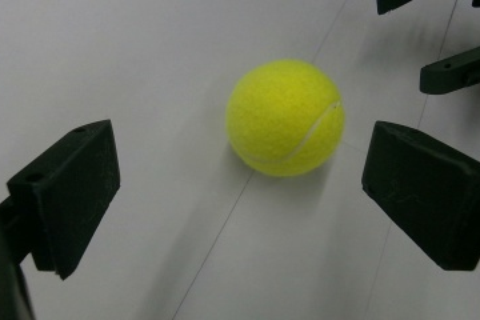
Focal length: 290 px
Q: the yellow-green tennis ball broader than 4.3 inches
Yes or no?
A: No
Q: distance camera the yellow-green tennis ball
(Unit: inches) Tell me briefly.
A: Somewhere near 5.5 inches.
